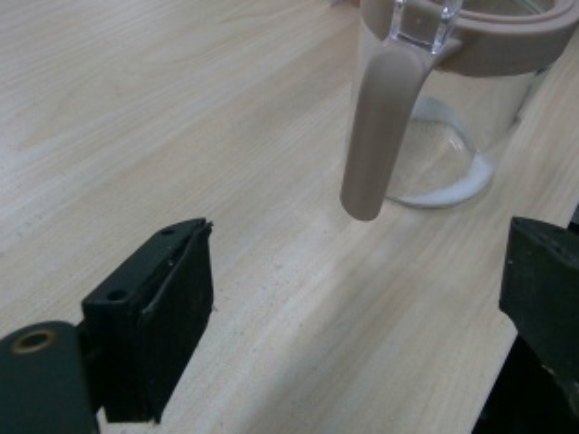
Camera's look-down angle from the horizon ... 53 degrees
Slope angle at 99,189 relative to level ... 0 degrees
